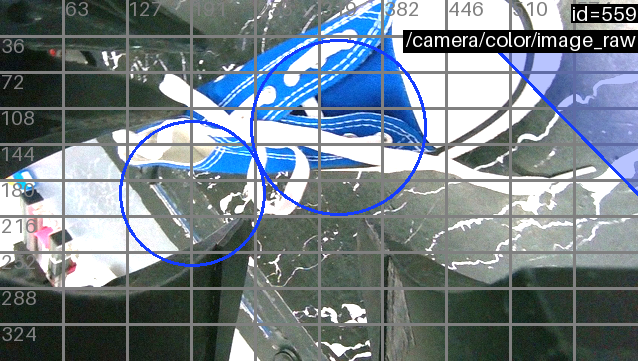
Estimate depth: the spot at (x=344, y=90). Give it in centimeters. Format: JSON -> {"answer_cm": 15.8}
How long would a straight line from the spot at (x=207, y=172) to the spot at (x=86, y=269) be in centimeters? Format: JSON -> {"answer_cm": 59.4}
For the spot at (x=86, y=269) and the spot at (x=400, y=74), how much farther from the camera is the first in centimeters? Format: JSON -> {"answer_cm": 57.2}
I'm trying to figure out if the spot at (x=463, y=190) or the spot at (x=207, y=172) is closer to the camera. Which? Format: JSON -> {"answer": "spot at (x=463, y=190)"}
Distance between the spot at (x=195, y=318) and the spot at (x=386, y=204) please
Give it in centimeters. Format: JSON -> {"answer_cm": 16.2}
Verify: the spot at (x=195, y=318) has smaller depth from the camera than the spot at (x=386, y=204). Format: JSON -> {"answer": true}
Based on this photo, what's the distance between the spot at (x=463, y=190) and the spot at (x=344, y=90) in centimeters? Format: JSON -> {"answer_cm": 9.2}
